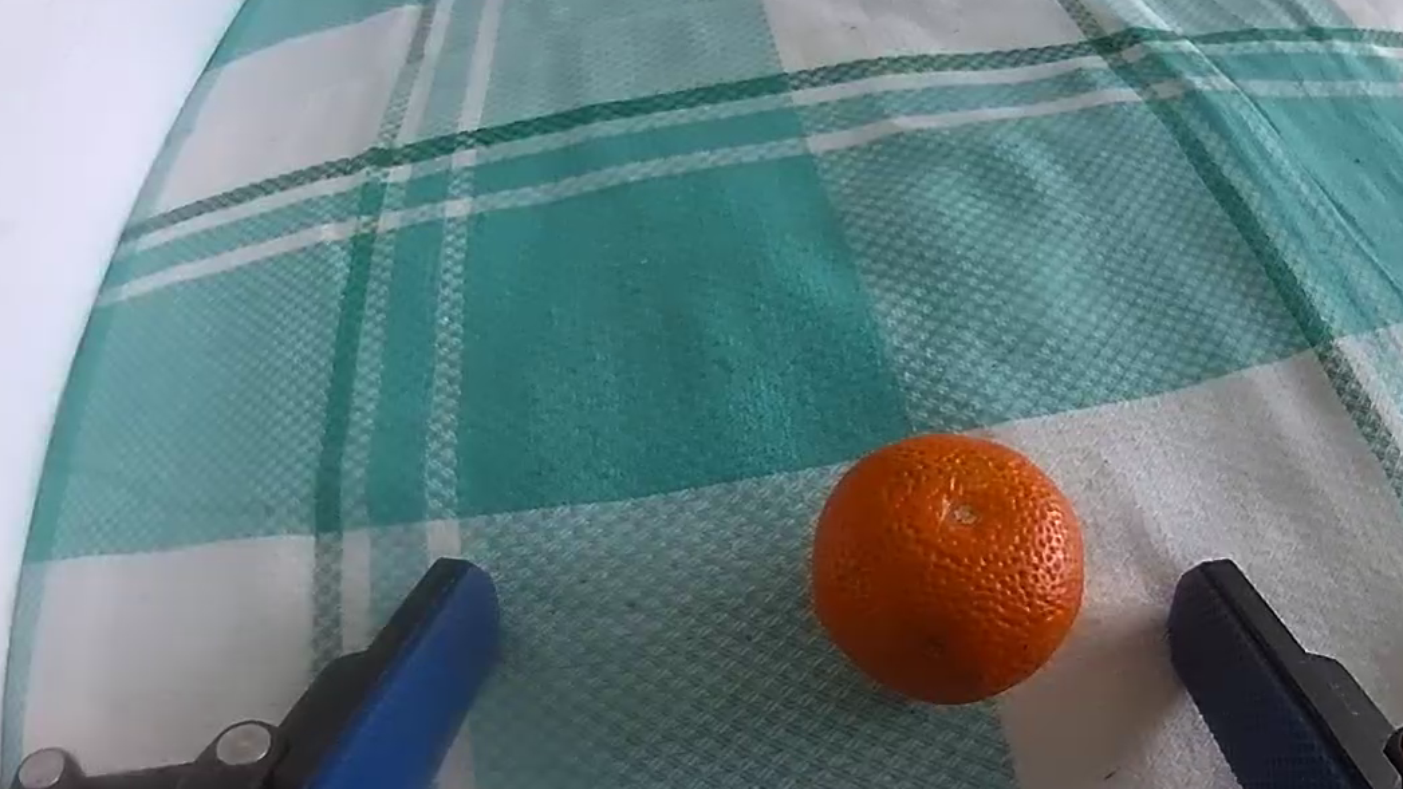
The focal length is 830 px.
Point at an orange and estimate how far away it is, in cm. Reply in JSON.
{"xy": [945, 567], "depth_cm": 8.8}
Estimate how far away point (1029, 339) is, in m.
0.138
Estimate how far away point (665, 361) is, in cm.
13.7
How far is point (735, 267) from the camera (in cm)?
14.9
